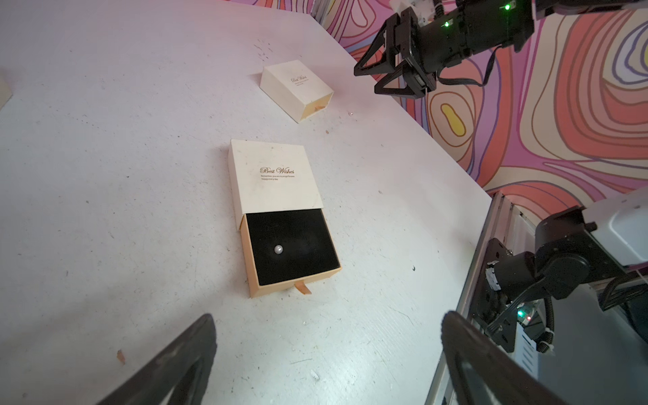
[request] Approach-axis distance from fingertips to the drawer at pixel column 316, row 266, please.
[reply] Looks like 11.3 centimeters.
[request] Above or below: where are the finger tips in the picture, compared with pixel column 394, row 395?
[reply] In the picture, the finger tips are above pixel column 394, row 395.
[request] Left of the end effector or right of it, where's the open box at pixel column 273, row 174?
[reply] From what I can see, left.
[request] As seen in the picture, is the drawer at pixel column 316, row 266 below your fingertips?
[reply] No.
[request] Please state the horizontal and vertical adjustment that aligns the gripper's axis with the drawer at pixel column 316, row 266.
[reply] It's 0.9 centimeters to the left and 7.2 centimeters down in the gripper's frame.
